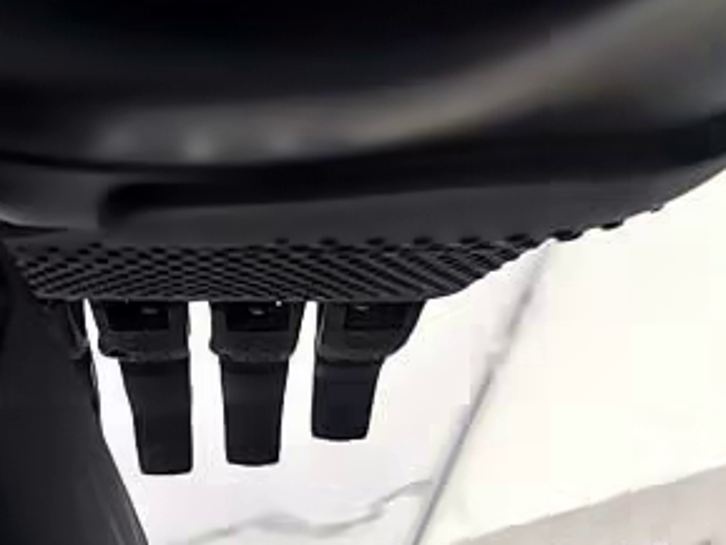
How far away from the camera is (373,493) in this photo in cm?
61.1

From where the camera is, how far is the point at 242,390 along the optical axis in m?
0.166

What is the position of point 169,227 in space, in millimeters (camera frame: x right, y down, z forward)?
(-16, -4, 63)

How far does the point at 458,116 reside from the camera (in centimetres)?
5.8

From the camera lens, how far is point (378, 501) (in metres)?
0.610

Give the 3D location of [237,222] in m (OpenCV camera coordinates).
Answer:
(-0.011, -0.004, 0.065)

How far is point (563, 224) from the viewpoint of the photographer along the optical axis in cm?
7.3

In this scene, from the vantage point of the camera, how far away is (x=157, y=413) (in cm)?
15.8

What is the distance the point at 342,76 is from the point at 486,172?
1.5cm

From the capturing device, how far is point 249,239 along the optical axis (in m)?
0.071

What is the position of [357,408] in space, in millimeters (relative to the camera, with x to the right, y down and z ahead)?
(-1, 31, 174)

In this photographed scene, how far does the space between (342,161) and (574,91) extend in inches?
0.65

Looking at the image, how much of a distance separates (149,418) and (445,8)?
0.128 meters

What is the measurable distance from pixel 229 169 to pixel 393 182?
0.013 m

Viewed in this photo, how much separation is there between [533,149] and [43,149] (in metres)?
0.036

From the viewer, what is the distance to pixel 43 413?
0.198ft

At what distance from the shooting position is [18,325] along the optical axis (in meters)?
0.060
